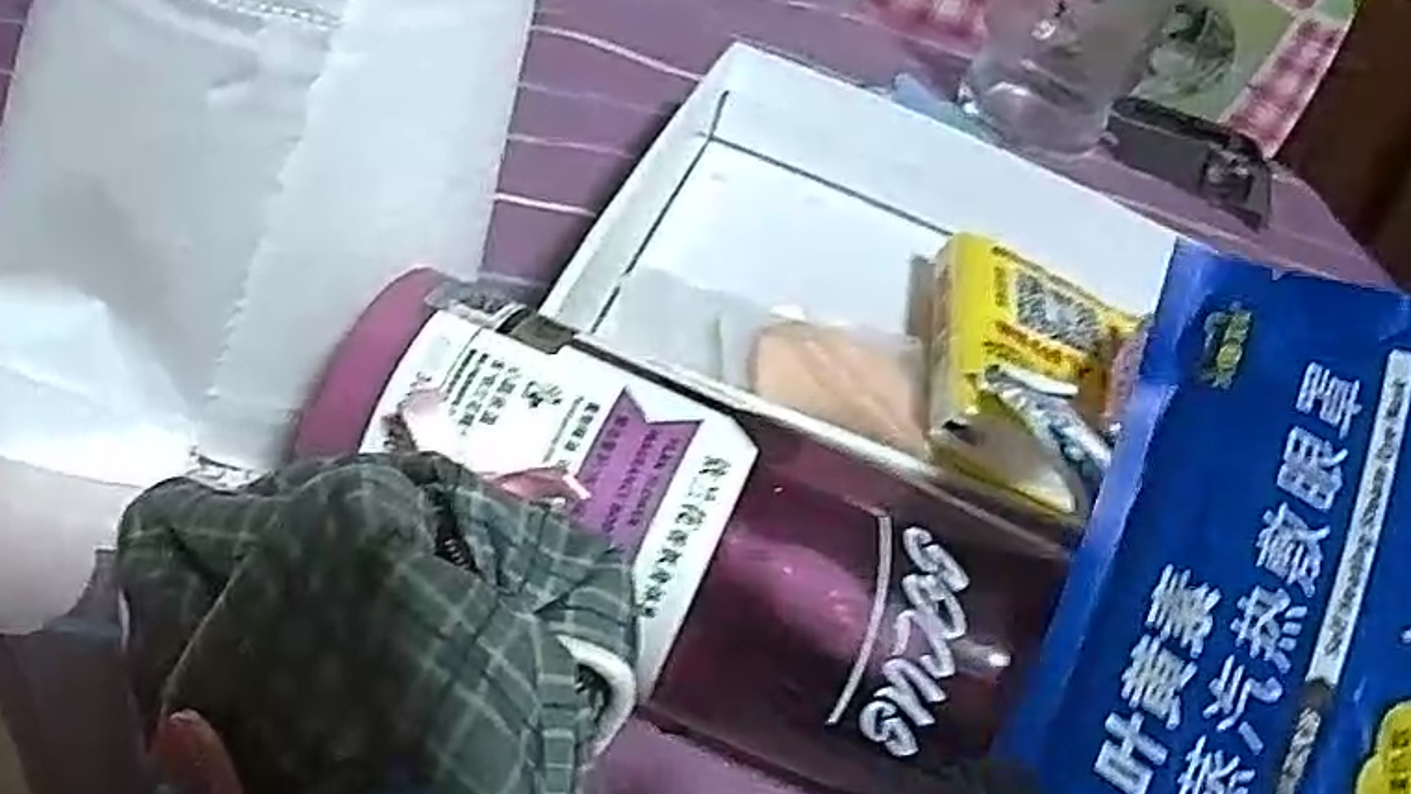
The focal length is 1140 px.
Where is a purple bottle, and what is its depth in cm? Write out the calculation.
Pixel: (835, 618)
Opposite edges: (319, 384), (1003, 701)
Size in the image = √((1003 − 319)² + (701 − 384)²) = 754 px
Actual size ≈ 12.1 cm
Depth = focal length × actual size ÷ size in the image = 1140 × 12.1 ÷ 754 = 18.3 cm
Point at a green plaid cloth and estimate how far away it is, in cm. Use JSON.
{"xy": [360, 618], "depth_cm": 12.7}
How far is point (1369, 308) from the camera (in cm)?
15.7
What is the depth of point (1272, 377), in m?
0.162
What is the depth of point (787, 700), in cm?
17.6
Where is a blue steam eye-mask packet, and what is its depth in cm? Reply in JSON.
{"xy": [1350, 685], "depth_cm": 14.0}
